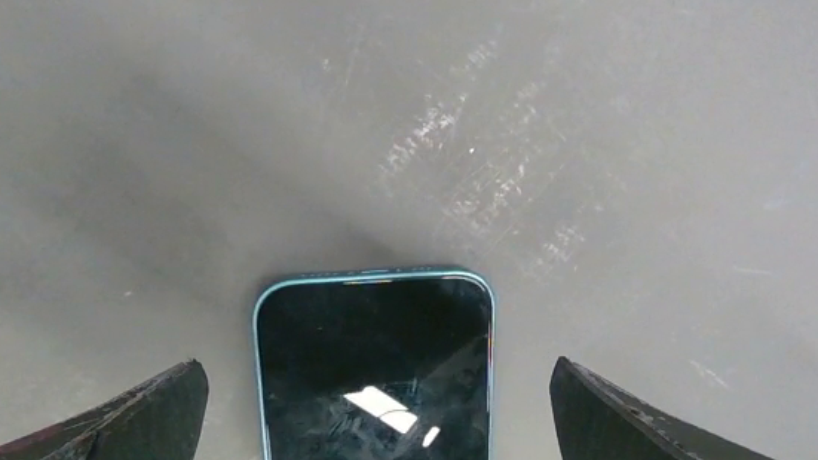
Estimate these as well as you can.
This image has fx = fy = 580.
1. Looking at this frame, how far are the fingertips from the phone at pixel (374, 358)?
2.6 centimeters
